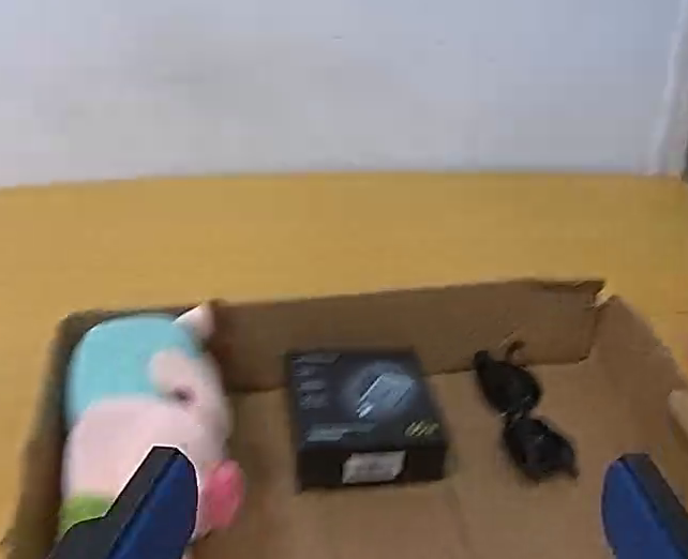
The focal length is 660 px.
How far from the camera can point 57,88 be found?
2.590ft

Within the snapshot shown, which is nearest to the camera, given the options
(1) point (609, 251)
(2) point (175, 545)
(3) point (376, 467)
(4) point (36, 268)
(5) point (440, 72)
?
(2) point (175, 545)

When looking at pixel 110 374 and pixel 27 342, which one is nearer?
pixel 110 374

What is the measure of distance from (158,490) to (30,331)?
0.53 m

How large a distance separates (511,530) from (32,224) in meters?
0.64

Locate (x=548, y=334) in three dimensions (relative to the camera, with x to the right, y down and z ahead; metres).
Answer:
(0.176, 0.048, 0.550)

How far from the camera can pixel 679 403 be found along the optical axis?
0.42 metres

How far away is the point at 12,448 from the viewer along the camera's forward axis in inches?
17.17

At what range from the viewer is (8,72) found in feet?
2.49

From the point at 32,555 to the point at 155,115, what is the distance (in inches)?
25.96

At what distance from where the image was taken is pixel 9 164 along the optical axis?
0.83 metres

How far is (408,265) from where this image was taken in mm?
715

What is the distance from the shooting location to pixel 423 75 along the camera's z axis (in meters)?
0.88

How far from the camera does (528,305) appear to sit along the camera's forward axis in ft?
1.76

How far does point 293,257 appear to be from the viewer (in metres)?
0.71

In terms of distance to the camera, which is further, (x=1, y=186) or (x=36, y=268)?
(x=1, y=186)

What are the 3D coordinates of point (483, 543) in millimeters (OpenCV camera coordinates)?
(88, 171, 394)

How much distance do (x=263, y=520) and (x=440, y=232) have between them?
470 mm

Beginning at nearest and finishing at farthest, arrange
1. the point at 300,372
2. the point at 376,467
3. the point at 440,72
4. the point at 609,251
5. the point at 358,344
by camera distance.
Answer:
the point at 376,467 < the point at 300,372 < the point at 358,344 < the point at 609,251 < the point at 440,72

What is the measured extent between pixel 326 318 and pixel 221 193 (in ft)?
1.31

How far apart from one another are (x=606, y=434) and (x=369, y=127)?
57.1cm

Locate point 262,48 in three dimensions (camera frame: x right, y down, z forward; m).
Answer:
(-0.110, -0.300, 0.821)

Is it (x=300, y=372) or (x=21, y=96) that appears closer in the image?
(x=300, y=372)
